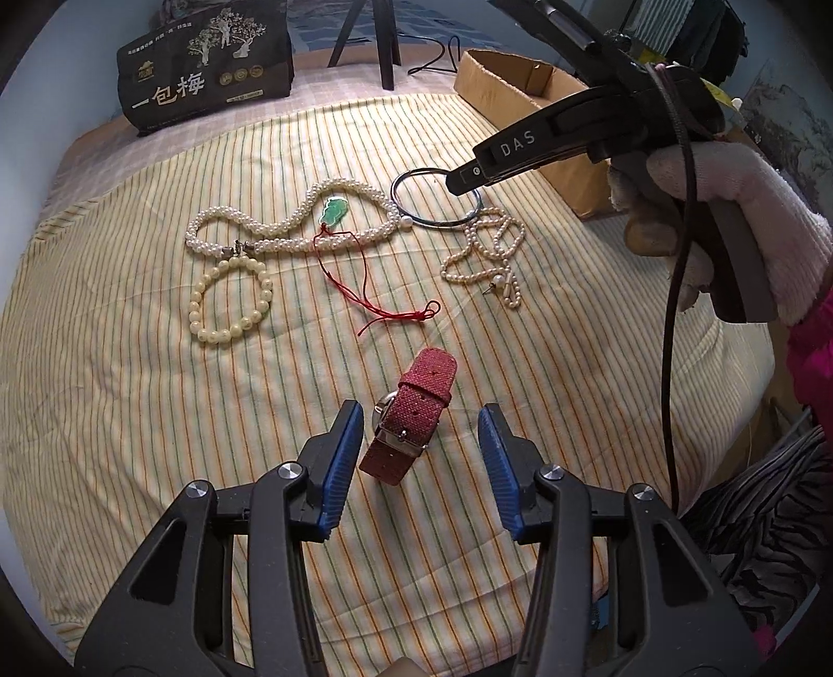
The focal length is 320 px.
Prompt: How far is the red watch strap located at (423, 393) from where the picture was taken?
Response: 12.0 cm.

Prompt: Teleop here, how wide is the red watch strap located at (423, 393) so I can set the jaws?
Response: 1.9 cm.

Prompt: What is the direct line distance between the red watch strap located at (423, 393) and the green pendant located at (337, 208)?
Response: 15.9 cm.

